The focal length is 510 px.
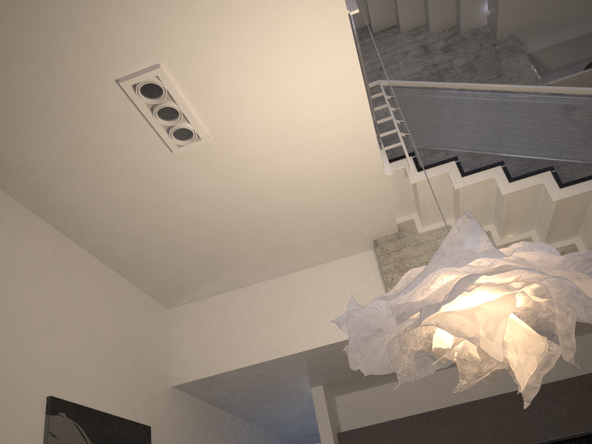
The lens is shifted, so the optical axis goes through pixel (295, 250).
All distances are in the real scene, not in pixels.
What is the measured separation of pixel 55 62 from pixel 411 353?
91.4 inches

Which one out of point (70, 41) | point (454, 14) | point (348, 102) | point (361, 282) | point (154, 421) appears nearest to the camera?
point (70, 41)

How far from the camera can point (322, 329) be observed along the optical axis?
188 inches

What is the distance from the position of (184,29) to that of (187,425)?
375cm

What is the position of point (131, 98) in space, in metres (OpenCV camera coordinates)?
(-0.94, -0.87, 2.94)

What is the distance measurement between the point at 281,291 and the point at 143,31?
296 cm

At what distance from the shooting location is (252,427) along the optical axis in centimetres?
680

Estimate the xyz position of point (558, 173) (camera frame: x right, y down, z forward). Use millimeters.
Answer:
(2367, -695, 4621)

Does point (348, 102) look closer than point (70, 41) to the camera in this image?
No

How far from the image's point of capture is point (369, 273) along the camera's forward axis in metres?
4.90

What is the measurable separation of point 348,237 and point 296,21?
91.7 inches

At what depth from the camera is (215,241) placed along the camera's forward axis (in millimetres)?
4411

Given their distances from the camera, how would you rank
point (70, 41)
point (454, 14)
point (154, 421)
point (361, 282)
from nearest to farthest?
point (70, 41) < point (154, 421) < point (361, 282) < point (454, 14)

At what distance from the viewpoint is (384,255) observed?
4.74m

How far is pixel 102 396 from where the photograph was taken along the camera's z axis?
3848mm

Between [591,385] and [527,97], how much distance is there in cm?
315

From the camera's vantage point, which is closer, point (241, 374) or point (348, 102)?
point (348, 102)

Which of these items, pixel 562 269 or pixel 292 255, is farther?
pixel 292 255

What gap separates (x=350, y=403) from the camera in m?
6.25

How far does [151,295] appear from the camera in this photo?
5031 millimetres

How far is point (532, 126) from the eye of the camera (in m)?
3.89

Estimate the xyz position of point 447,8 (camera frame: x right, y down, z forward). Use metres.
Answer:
(1.65, -2.65, 5.60)

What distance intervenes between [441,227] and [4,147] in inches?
138
